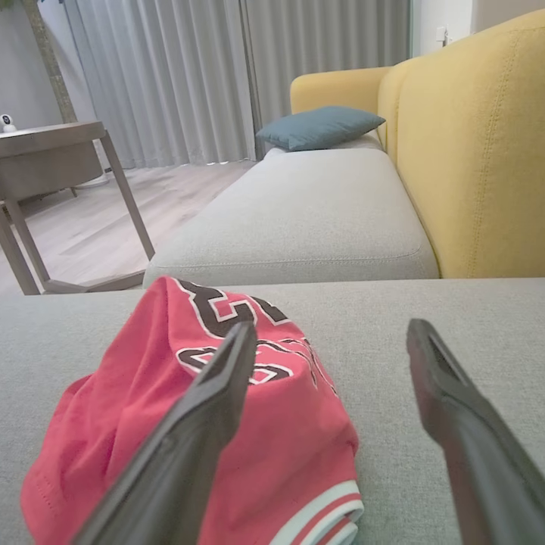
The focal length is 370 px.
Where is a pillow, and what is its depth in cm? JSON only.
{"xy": [313, 129], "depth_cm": 162.1}
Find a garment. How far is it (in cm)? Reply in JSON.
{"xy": [283, 500], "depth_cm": 18.6}
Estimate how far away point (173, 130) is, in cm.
363.8
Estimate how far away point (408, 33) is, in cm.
312.6
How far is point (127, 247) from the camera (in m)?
1.786
